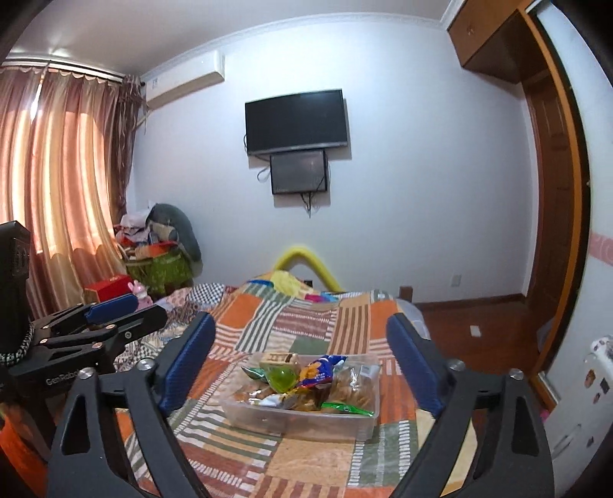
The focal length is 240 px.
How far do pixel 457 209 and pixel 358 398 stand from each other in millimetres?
1726

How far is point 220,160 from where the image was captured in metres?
1.737

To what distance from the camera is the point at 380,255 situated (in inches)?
67.14

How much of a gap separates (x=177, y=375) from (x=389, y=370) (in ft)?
1.900

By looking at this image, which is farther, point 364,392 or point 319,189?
point 319,189

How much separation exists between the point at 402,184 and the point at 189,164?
1737 mm

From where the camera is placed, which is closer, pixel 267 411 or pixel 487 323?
pixel 267 411

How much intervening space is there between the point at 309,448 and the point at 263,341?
1.537ft

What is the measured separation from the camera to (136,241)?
5.374 feet

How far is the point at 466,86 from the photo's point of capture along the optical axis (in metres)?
1.184

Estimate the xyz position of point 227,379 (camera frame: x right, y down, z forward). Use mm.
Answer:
(-174, 301, 496)

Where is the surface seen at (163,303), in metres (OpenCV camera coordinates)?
(-0.836, 0.299, 1.260)

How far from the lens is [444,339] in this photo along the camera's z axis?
1.335m

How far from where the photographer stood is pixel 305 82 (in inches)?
57.18

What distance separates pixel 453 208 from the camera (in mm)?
1496

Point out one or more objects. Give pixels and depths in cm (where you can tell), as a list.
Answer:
- patchwork bed (307, 318): 80.9 cm
- clear snack box (355, 419)
- curtains (58, 172)

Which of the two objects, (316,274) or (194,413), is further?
(316,274)

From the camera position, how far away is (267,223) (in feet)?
5.914
